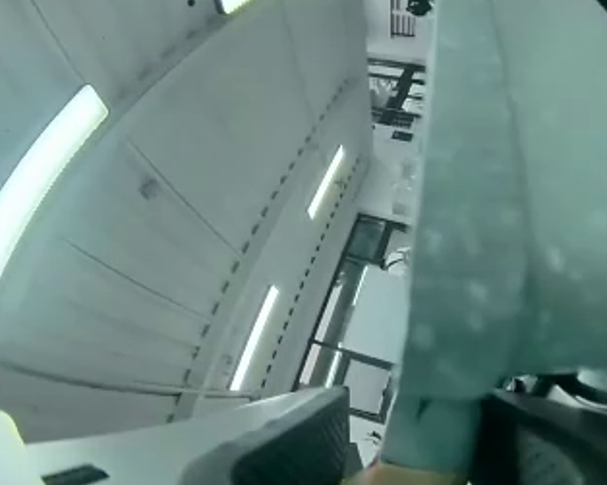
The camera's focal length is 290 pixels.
Question: Which is more close to camera, the point at (192, 99) or the point at (167, 395)?
Answer: point at (192, 99)

Question: Need to know the nearer one: the point at (279, 368) or the point at (314, 113).
Answer: point at (314, 113)

Question: Estimate how far from the lens the point at (294, 178) is. (Unit: feet) Digits only.
Answer: 11.7

Question: For this image, determine the depth of the point at (140, 350). (Unit: feet) Digits only.
Answer: 7.3

Question: Between the point at (314, 113) and the point at (192, 99), how far is it (feet)? Digits only.
Answer: 6.3

